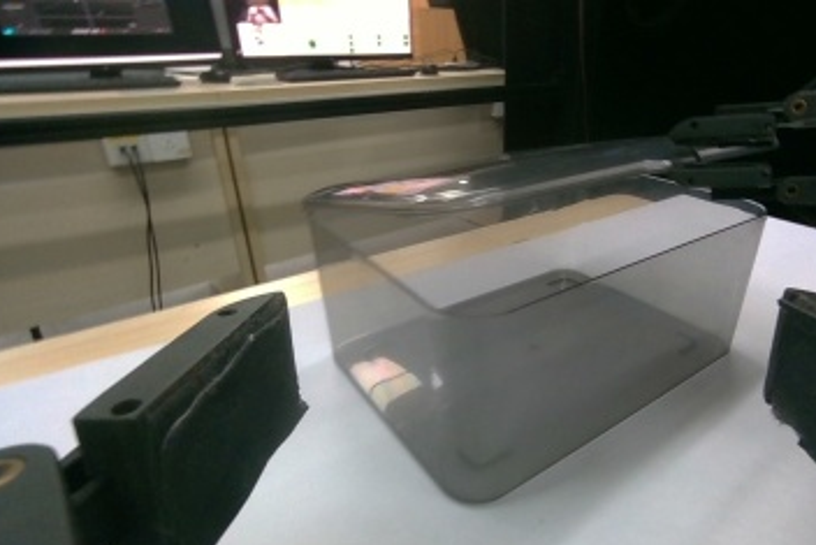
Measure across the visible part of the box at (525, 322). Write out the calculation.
True size ≈ 24.7 cm
Endpoints: (336, 356), (744, 285)
Size in the image = √((744 − 336)² + (356 − 285)²) = 414 px
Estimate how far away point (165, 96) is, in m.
1.137
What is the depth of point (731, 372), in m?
0.314
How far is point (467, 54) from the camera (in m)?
2.071
